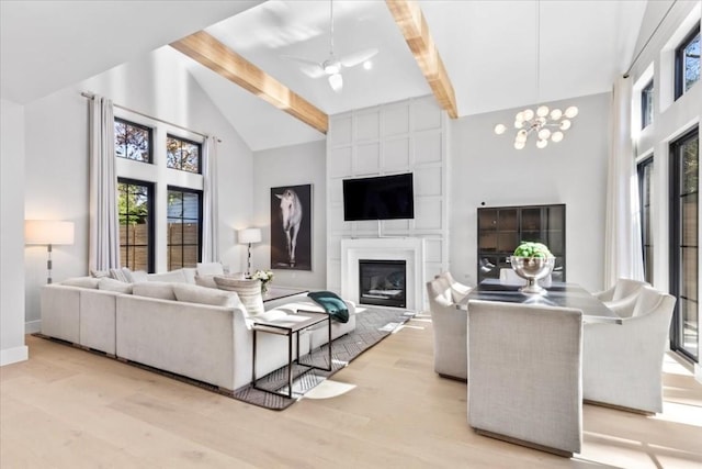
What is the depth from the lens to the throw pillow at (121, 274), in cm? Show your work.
Opposite edges: (109, 271), (132, 277)
True size across the view ≈ 31.3 cm
Apparent size = √((132 - 109)² + (277 - 271)²) = 24 px
Focal length ≈ 340 px
Distance from the camera = focal length · true size / apparent size = 340 · 31.3 / 24 = 443.4 cm
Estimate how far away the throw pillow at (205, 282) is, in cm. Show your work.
Opposite edges: (195, 279), (215, 282)
True size across the view ≈ 20.0 cm
Apparent size = √((215 - 195)² + (282 - 279)²) = 20 px
Distance from the camera = focal length · true size / apparent size = 340 · 20.0 / 20 = 340.0 cm
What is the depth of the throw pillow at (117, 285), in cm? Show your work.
Opposite edges: (98, 283), (131, 288)
True size across the view ≈ 36.9 cm
Apparent size = √((131 - 98)² + (288 - 283)²) = 33 px
Distance from the camera = focal length · true size / apparent size = 340 · 36.9 / 33 = 380.2 cm
